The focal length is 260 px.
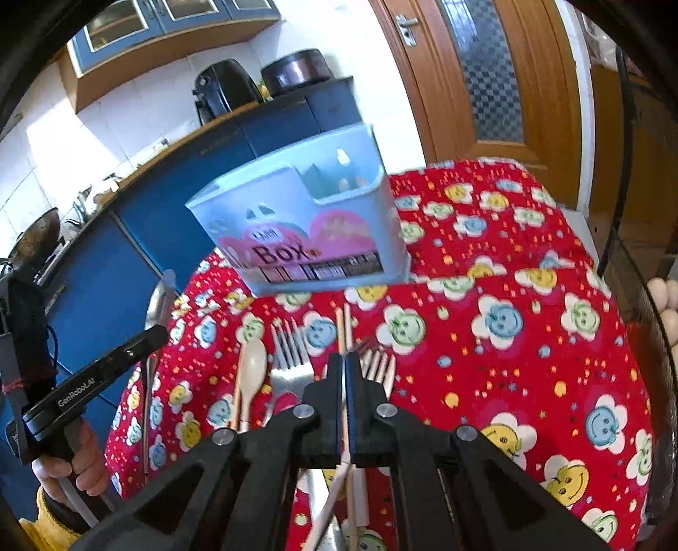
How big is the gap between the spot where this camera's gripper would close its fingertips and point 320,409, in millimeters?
48

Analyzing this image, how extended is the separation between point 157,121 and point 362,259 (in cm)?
125.9

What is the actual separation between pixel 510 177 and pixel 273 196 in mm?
320

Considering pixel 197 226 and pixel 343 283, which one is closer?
pixel 343 283

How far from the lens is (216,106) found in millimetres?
745

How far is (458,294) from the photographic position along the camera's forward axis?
0.18m

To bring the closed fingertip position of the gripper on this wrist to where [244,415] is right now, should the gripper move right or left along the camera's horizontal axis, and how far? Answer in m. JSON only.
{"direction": "left", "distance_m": 0.077}

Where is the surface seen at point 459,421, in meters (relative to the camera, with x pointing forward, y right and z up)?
(0.133, 0.073, -0.077)

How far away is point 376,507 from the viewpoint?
114 mm

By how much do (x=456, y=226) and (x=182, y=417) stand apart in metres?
0.36

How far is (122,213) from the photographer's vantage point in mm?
443

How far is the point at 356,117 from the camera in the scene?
114.7cm

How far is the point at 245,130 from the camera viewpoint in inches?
26.67

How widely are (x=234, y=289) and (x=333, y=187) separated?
20.5cm

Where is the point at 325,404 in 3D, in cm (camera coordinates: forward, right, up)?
(8.4, -0.5, -3.8)

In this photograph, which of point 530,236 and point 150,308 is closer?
point 150,308

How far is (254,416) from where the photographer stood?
18.7 centimetres

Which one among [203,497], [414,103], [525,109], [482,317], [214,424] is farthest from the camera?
[414,103]

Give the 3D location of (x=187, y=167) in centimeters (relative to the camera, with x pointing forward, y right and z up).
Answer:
(56.0, -41.6, 34.8)

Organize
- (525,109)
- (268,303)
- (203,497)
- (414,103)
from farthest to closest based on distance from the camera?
1. (414,103)
2. (525,109)
3. (268,303)
4. (203,497)

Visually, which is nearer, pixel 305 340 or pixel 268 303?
pixel 305 340

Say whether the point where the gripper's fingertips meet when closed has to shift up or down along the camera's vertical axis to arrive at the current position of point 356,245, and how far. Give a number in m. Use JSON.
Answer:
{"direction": "up", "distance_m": 0.076}

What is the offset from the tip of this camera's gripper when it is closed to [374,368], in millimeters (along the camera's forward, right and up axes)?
(52, 24, -17)

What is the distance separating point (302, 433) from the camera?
0.07 metres

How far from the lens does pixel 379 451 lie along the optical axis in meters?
0.07

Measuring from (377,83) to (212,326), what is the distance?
4.466 feet

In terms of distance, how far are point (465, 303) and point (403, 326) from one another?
51mm
